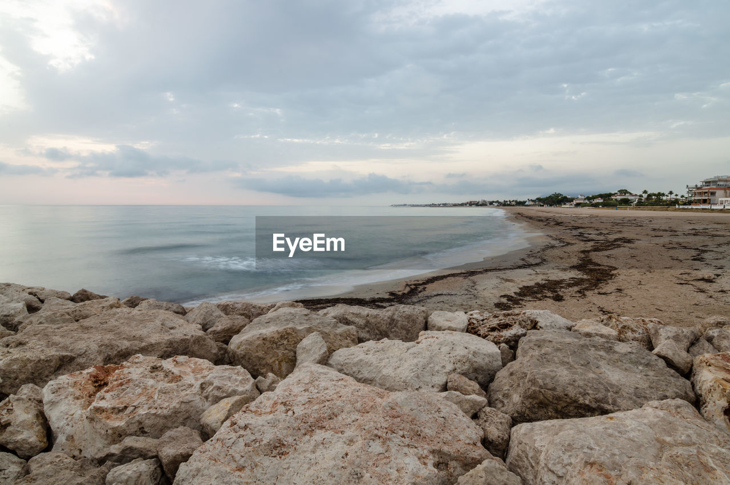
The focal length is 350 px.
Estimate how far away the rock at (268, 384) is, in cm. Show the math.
Edge pixels: (256, 387), (280, 378)
Actual size ≈ 23.6 cm
Size in the image = sqrt((280 - 256)^2 + (387 - 378)^2) = 26 px
Distance from the camera = focal length * actual size / size in the image = 350 * 23.6 / 26 = 317.7 cm
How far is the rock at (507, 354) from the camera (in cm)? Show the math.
Edge pixels: (501, 343), (506, 365)
Actual size ≈ 24.5 cm
Size in the image = sqrt((506 - 501)^2 + (365 - 343)^2) = 23 px
Distance from the camera = focal length * actual size / size in the image = 350 * 24.5 / 23 = 372.8 cm
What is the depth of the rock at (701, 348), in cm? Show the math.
Edge pixels: (688, 351), (718, 351)
Actual size ≈ 32.2 cm
Size in the image = 718 - 688 = 30 px
Distance from the camera = focal length * actual size / size in the image = 350 * 32.2 / 30 = 375.7 cm
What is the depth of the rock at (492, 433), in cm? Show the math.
Edge pixels: (492, 407), (492, 454)
Actual size ≈ 34.9 cm
Size in the image = 454 - 407 = 47 px
Distance from the camera = focal length * actual size / size in the image = 350 * 34.9 / 47 = 259.9 cm
